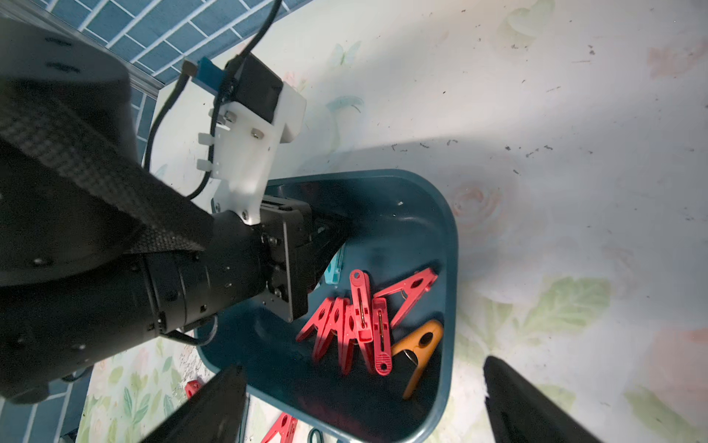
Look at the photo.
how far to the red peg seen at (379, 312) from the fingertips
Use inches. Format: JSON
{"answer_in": 4.9}
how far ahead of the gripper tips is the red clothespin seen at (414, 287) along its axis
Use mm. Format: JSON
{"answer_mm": 104}
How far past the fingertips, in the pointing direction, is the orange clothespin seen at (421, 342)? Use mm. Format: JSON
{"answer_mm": 75}
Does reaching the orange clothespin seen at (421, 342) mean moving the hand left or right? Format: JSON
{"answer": "right"}
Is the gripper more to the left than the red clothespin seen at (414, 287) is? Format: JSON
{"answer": true}
